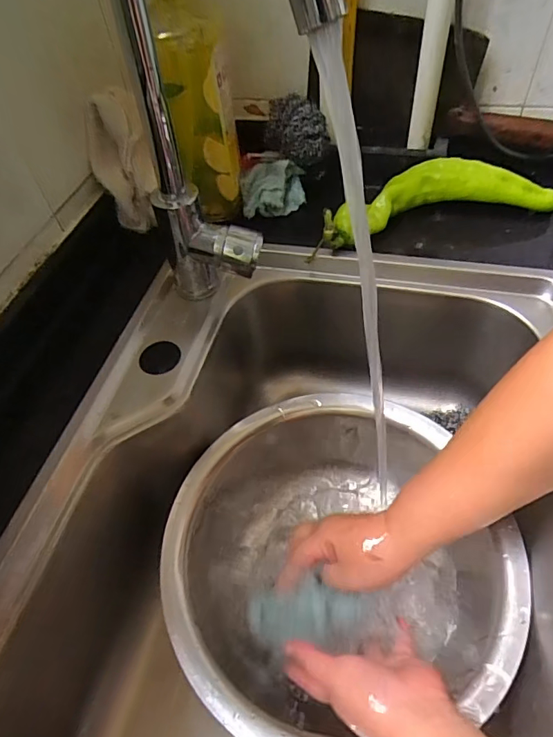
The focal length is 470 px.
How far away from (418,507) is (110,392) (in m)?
0.285

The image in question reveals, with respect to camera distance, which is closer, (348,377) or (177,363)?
(177,363)

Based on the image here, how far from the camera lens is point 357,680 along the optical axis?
32.6cm

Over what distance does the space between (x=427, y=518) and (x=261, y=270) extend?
31.3 centimetres

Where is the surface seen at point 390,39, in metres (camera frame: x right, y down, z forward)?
(0.128, -0.369, 0.525)

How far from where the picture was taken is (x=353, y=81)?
57.2 cm

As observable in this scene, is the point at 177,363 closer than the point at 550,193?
Yes

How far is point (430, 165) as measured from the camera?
516mm

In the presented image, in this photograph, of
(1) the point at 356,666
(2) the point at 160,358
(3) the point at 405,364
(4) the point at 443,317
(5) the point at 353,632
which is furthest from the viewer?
(3) the point at 405,364

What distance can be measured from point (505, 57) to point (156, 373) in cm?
50.6

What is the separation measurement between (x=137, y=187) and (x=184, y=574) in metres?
0.408

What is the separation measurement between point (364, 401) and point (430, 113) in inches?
13.57

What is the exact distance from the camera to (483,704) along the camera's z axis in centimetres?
33.2

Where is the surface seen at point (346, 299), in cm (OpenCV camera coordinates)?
(7.8, -7.8, 52.3)

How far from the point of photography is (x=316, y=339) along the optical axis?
56.7cm

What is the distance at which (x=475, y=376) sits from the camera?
530 mm

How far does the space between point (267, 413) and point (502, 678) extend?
291 millimetres

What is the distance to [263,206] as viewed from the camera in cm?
55.3

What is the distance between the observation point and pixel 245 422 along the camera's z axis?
0.490 m

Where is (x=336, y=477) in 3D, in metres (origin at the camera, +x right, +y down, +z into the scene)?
(0.070, 0.125, 0.538)

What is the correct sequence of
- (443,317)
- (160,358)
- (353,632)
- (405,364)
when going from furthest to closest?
(405,364) → (443,317) → (160,358) → (353,632)

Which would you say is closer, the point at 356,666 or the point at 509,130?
the point at 356,666

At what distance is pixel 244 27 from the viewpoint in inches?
20.75
